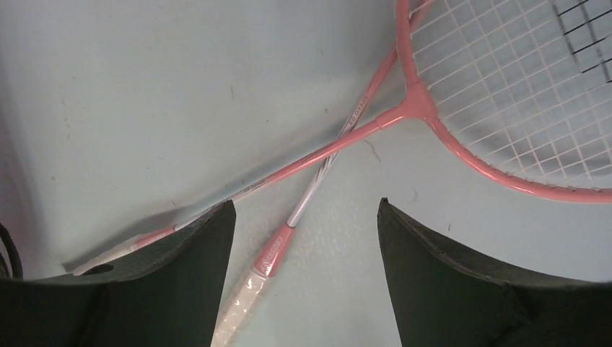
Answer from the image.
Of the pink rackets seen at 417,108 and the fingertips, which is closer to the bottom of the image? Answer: the fingertips
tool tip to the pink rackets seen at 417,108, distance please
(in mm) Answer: 83 mm
